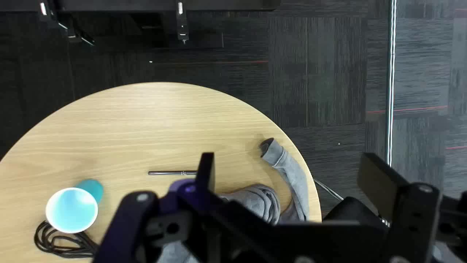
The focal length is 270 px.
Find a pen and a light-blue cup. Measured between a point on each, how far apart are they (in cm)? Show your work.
Pen: pixel (168, 172), depth: about 70.5 cm
Light-blue cup: pixel (72, 209), depth: about 60.3 cm
Difference across the image: about 20.1 cm
Depth difference = 70.5 - 60.3 = 10.2 cm
Straight-line distance = sqrt(difference across the image^2 + depth difference^2) = sqrt(20.1^2 + 10.2^2) = 22.5 cm
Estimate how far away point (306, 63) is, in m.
1.550
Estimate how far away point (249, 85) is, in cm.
149.8
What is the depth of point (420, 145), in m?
1.825
